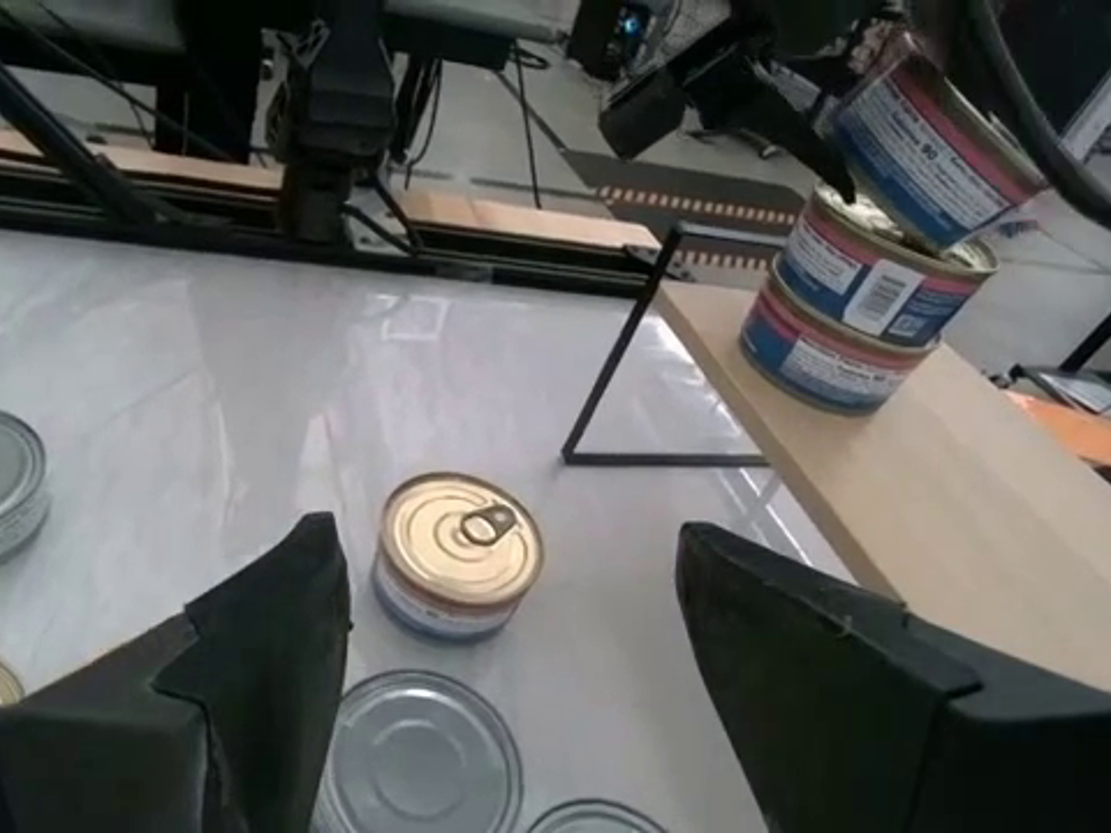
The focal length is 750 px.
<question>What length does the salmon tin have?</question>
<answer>77 mm</answer>
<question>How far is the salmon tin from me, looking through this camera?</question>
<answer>286 mm</answer>
